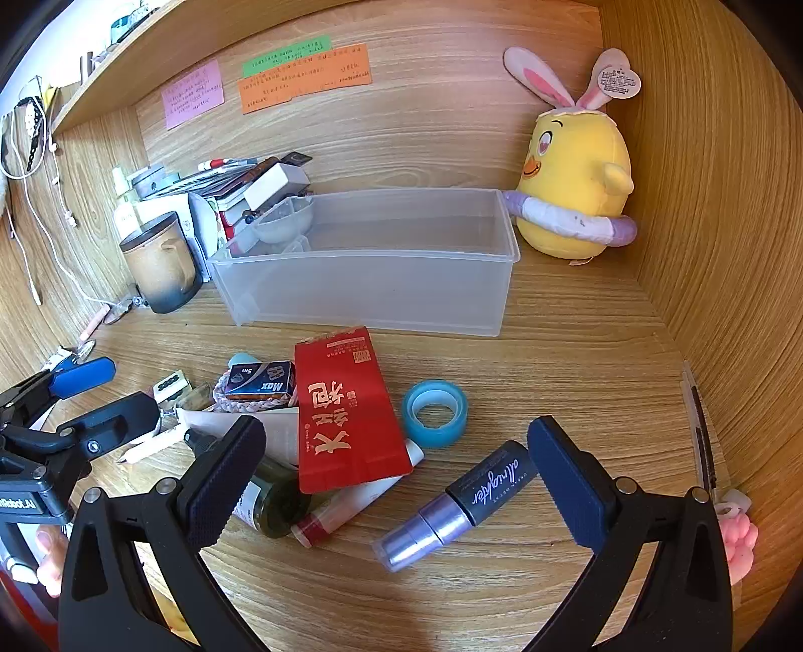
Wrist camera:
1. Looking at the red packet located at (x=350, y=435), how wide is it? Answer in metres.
About 0.054m.
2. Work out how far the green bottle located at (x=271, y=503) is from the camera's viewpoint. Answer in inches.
About 4.7in.
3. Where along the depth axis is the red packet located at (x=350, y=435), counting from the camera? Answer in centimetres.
About 15.3cm.
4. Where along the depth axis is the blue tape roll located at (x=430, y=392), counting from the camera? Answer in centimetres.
About 18.8cm.
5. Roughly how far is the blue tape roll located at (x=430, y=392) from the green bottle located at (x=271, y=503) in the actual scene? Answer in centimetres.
About 11.3cm.
